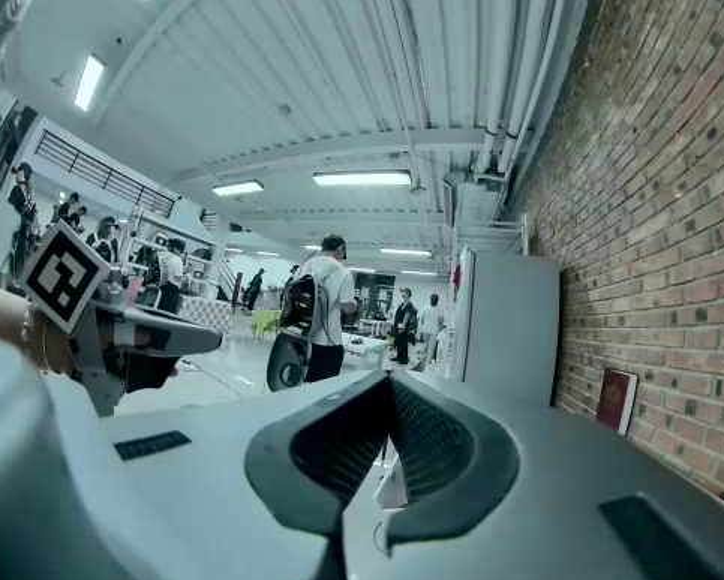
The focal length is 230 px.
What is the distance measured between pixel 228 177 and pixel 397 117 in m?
3.174

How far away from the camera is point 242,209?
178.90 inches

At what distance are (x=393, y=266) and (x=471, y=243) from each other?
8.065 ft

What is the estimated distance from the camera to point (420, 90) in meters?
1.487

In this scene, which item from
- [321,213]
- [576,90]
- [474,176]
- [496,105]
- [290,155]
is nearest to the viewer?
[576,90]

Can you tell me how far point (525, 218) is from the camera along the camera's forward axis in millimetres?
1505

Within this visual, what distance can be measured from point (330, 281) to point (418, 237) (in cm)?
285.2

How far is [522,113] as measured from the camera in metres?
1.025

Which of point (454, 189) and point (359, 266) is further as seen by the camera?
point (359, 266)

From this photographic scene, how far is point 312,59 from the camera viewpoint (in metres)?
1.356

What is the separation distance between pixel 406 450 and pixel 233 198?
206.02 inches

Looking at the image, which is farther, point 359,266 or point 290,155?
point 359,266

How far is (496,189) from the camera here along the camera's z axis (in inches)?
82.89

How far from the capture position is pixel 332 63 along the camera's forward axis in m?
1.381

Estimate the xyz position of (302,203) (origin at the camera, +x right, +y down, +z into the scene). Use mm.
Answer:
(-1238, -1715, 4331)

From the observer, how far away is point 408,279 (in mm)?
4445

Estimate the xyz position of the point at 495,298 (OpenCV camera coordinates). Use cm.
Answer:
(70.9, 6.3, 109.2)

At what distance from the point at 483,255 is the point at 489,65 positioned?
152.0cm

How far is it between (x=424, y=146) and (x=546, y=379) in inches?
87.16

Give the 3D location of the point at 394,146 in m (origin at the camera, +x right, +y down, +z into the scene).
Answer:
(0.310, -1.478, 2.033)

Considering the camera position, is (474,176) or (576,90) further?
(474,176)

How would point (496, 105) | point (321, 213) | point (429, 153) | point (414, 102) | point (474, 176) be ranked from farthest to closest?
point (321, 213), point (429, 153), point (474, 176), point (414, 102), point (496, 105)

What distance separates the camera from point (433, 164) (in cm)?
245.8
